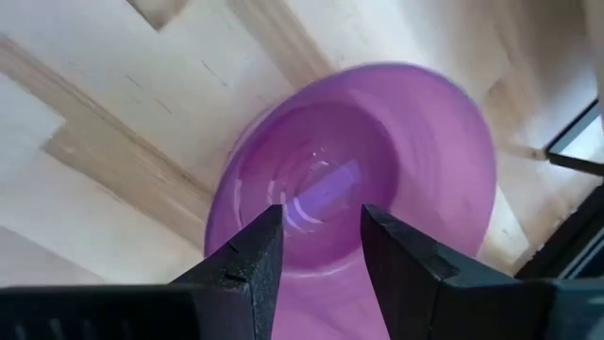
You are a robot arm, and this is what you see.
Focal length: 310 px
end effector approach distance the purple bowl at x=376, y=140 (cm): 6.0
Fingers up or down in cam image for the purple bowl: up
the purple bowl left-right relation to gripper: right
